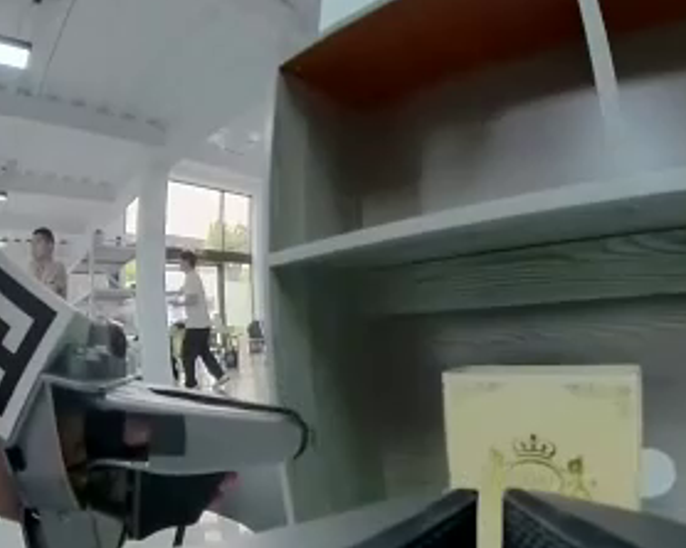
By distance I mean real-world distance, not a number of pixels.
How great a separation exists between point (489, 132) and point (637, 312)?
0.762ft

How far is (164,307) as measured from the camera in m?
3.877

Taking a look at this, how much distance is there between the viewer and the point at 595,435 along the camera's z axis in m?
0.157

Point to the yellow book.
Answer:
(544,430)

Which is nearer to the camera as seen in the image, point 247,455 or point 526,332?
point 247,455

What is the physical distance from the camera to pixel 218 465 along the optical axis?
0.164 m

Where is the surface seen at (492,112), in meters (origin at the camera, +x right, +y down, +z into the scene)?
(0.143, -0.172, 0.350)

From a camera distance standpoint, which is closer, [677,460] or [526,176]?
[677,460]

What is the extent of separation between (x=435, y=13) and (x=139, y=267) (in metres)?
4.088

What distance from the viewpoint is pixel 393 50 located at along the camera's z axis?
1.172 feet

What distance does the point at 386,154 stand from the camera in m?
0.448

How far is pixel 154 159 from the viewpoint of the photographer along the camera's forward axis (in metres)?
3.837

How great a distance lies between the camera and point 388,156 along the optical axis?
0.446 m

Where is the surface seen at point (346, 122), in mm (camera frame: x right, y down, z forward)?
(-2, -190, 469)

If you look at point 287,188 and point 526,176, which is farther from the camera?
point 287,188

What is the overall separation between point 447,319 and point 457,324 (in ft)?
0.042

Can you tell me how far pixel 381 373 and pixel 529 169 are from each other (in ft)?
0.928

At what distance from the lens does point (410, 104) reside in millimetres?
424
